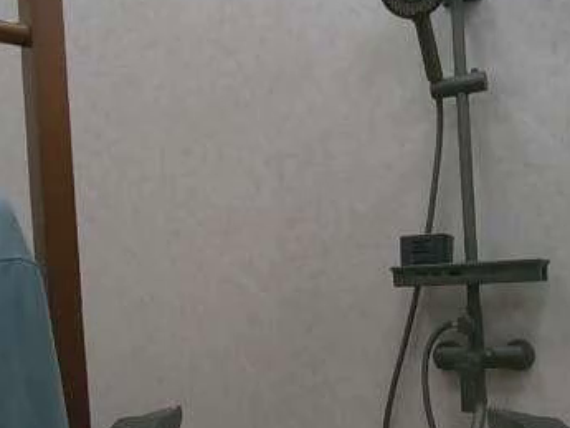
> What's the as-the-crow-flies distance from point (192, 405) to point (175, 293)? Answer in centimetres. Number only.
29.0
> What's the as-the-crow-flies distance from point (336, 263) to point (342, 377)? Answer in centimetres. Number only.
25.6
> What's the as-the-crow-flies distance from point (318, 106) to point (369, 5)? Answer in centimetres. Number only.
24.2
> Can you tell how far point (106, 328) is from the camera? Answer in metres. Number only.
1.788
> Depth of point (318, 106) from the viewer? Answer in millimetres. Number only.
1495
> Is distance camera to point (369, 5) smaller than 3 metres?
Yes
